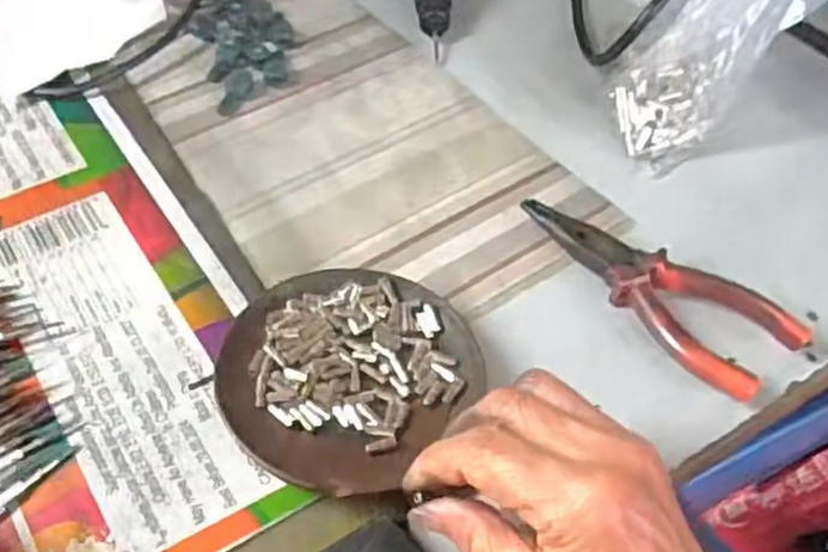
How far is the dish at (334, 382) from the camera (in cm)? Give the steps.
Opposite edges: (214, 382), (487, 382)
Real span across the line of sight ≈ 12.2 cm
Apparent span = 487 − 214 = 273 px
Focal length ≈ 790 px
Distance from the camera = focal length × real span ÷ apparent span = 790 × 12.2 ÷ 273 = 35.3 cm
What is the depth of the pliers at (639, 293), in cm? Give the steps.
Opposite edges: (555, 209), (793, 350)
Real span across the line of sight ≈ 13.7 cm
Apparent span = √((793 − 555)² + (350 − 209)²) = 277 px
Distance from the camera = focal length × real span ÷ apparent span = 790 × 13.7 ÷ 277 = 39.1 cm
